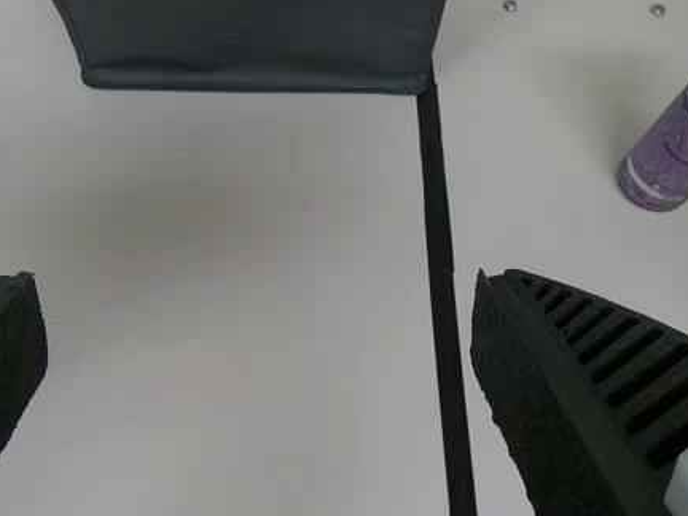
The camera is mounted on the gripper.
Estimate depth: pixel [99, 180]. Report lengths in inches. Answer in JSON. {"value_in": 19.2}
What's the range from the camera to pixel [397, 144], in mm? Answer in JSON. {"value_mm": 520}
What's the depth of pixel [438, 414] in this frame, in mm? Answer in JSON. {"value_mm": 432}
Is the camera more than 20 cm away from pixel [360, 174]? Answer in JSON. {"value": true}
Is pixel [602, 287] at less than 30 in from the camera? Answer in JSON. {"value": true}
